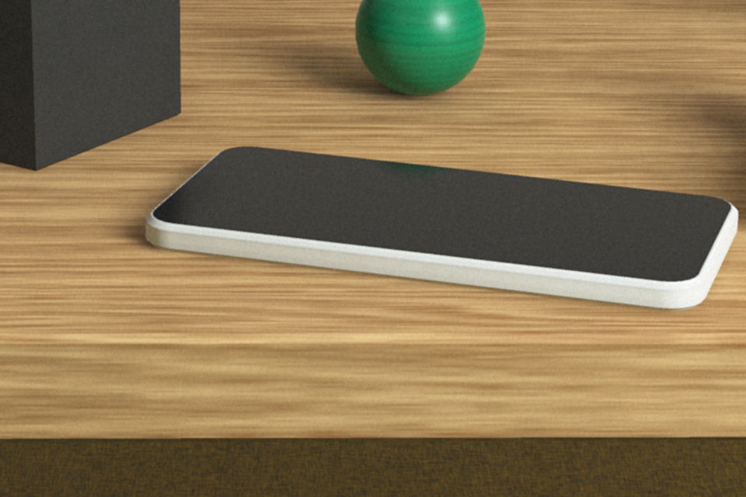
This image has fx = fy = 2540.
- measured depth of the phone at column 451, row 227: 27.3 inches
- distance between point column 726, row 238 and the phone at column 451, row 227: 3.0 inches
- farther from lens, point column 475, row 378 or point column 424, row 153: Point column 424, row 153
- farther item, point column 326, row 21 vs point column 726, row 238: Point column 326, row 21
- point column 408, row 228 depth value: 27.2 inches
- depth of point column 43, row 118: 29.7 inches
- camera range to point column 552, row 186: 28.6 inches
